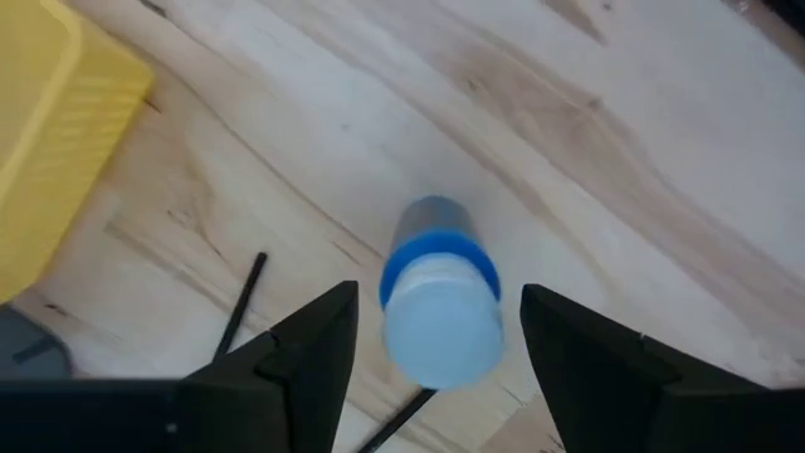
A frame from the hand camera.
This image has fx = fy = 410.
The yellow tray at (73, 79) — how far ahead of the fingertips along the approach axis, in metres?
Roughly 0.039 metres.
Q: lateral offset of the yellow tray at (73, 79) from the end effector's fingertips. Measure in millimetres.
114 millimetres left.
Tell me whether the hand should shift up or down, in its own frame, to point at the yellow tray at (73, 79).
You'd move up.
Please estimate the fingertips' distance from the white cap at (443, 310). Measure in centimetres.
Close to 2.3 centimetres.
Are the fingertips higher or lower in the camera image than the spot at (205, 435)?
The fingertips are higher in the camera image.
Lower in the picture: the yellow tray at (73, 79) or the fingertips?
In the picture, the fingertips appear lower than the yellow tray at (73, 79).
